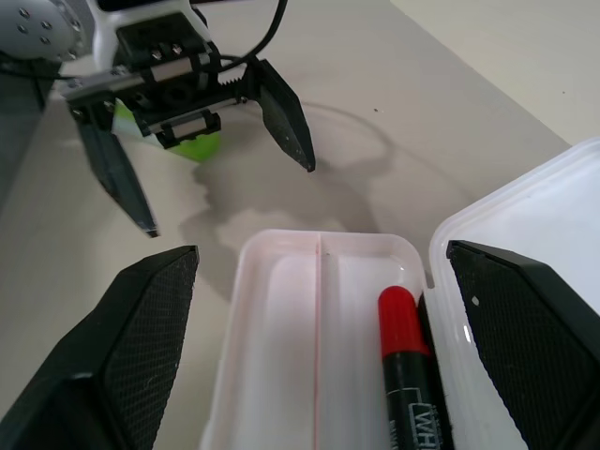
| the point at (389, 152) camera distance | 255 millimeters |
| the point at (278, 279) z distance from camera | 198 millimeters |
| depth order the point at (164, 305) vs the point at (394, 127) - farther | the point at (394, 127) |
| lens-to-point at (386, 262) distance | 195 millimeters |
